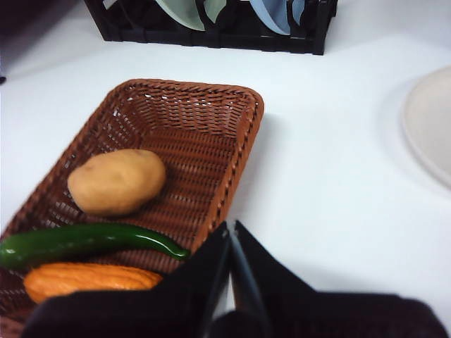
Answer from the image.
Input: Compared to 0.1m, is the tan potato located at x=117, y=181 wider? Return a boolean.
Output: false
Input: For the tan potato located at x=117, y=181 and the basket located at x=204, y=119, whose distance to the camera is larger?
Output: the basket
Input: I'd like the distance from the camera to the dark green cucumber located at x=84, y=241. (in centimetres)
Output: about 28cm
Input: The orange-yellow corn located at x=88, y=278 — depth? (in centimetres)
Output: about 25cm
